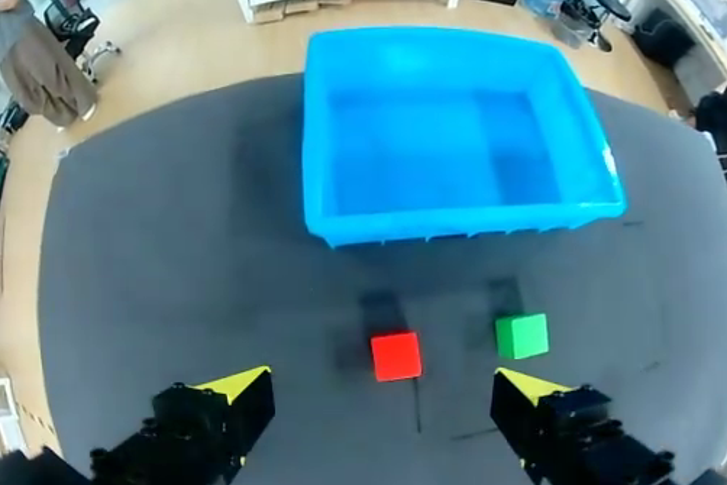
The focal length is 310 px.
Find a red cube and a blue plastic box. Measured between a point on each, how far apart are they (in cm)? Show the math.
Red cube: at (394, 352), depth ≈ 19.2 cm
Blue plastic box: at (443, 132), depth ≈ 24.7 cm
Difference in the image plane ≈ 17.8 cm
Depth difference = 24.7 − 19.2 = 5.5 cm
Distance = √(difference in the image plane² + depth difference²) = √(17.8² + 5.5²) = 18.6 cm
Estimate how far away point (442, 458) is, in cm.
20.5
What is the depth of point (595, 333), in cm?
22.5
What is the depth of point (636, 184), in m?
0.256
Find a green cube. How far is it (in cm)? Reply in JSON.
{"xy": [520, 333], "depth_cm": 19.5}
